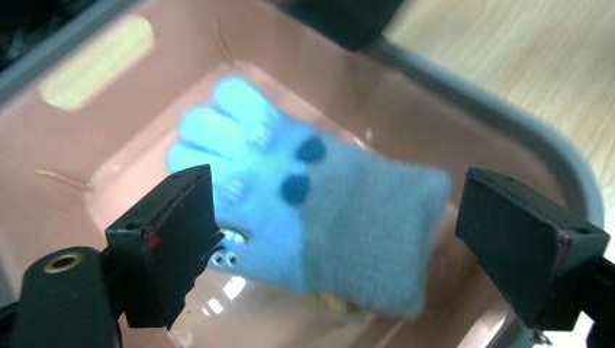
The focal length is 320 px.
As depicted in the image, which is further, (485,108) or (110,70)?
(110,70)

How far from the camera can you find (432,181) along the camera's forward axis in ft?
0.38

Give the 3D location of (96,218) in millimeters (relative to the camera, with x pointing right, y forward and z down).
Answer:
(-156, 231, 32)

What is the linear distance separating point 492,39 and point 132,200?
0.968ft

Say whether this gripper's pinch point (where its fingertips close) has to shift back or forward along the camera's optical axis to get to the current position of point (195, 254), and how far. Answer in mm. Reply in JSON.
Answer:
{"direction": "back", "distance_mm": 29}

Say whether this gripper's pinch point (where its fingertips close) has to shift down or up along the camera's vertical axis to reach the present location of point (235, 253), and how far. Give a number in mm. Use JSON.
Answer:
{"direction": "down", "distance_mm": 25}

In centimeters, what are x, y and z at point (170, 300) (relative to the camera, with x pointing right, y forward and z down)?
(-3.2, 7.2, 2.9)

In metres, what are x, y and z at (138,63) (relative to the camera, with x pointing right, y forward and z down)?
(-0.122, 0.226, -0.080)

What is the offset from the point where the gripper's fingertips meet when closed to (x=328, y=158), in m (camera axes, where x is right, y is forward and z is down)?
(0.000, 0.024, -0.014)

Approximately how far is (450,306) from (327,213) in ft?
0.31

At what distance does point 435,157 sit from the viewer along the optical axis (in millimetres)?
166

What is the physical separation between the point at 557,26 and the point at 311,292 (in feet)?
0.86

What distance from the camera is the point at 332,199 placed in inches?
5.15

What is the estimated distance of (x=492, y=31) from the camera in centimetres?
23.9

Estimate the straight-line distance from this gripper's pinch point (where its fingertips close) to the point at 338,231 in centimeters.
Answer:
1.9

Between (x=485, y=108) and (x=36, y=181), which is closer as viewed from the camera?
(x=485, y=108)

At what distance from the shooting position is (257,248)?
0.432ft

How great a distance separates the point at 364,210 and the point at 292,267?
0.122 feet

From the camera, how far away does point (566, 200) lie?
10.6 centimetres

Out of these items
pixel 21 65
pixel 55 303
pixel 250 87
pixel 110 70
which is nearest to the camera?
pixel 55 303

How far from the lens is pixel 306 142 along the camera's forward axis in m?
0.14

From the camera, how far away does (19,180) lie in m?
0.19

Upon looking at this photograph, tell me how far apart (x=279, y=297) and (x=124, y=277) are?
0.429 feet

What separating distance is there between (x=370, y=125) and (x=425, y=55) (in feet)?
0.30

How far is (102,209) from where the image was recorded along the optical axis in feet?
0.77

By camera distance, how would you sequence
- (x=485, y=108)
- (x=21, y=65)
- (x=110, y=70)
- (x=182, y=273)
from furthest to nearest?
1. (x=110, y=70)
2. (x=21, y=65)
3. (x=485, y=108)
4. (x=182, y=273)
